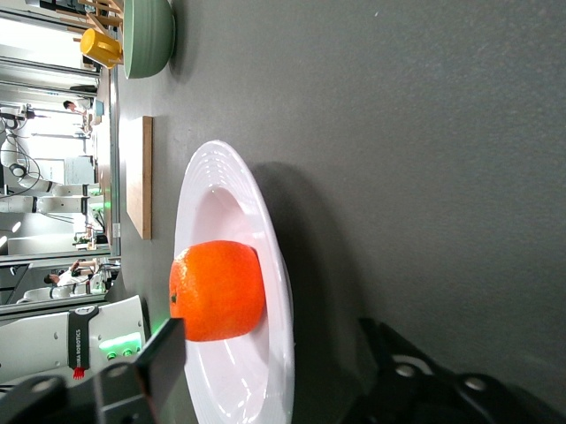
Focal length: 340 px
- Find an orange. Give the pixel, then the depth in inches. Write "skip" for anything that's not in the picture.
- (217, 290), 8.2 inches
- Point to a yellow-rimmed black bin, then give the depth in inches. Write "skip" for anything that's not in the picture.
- skip
